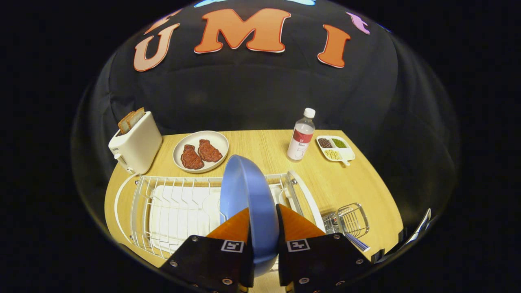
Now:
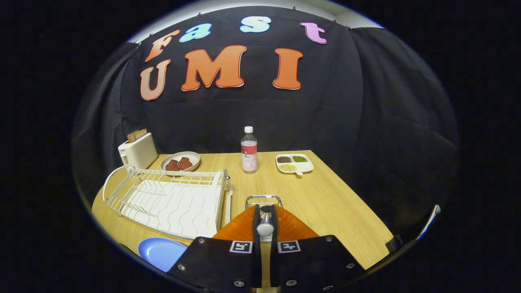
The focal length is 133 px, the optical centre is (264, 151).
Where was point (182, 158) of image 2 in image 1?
[202, 142]
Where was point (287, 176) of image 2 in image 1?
[334, 165]
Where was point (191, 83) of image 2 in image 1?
[210, 44]
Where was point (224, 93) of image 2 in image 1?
[256, 58]
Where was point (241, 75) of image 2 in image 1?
[283, 41]
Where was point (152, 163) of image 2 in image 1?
[157, 152]
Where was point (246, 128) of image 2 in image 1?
[307, 112]
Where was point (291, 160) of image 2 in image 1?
[332, 144]
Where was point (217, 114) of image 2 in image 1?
[244, 83]
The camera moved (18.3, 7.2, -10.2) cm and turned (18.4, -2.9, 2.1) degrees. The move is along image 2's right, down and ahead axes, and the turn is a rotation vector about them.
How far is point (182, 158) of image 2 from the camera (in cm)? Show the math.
Match in image 1: (202, 142)
Lens distortion: too large to triangulate
Estimated depth ≈ 52.5 cm
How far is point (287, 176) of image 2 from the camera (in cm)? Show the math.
Match in image 1: (334, 165)
Lens distortion: too large to triangulate
Estimated depth ≈ 46.6 cm
